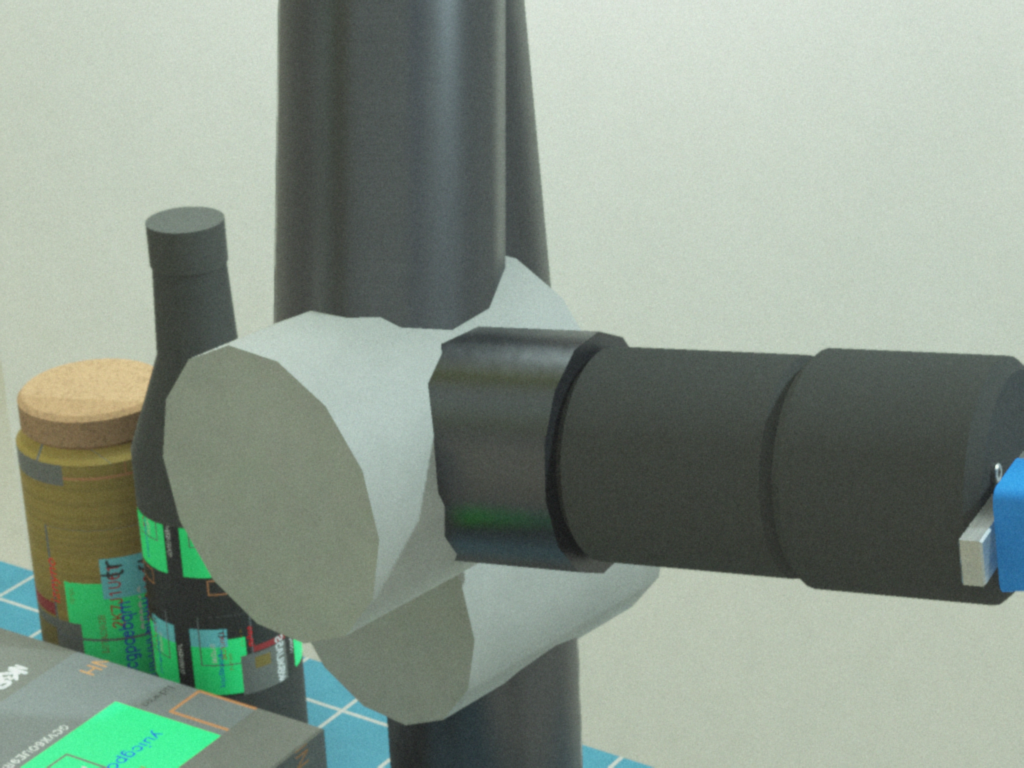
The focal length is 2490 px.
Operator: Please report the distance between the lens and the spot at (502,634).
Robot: 31.4 in
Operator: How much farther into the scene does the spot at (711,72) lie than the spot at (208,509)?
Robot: 15.9 in
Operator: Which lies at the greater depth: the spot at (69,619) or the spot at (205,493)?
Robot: the spot at (69,619)
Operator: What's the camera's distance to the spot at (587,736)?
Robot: 51.8 in
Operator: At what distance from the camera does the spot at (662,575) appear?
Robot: 49.1 in
